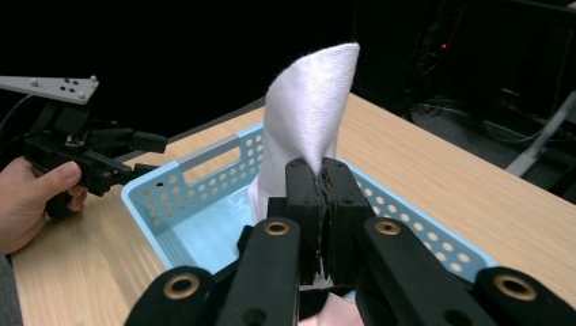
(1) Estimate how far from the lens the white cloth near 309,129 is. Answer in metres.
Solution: Estimated at 0.110 m.
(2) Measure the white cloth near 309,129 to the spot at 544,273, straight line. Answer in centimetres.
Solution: About 38.2 cm, straight-line.
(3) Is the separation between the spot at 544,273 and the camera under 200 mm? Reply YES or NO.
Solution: NO.
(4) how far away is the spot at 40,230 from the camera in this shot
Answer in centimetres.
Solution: Somewhere near 32.8 cm.
